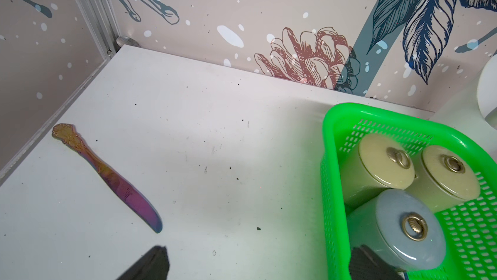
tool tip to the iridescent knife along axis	0.158m
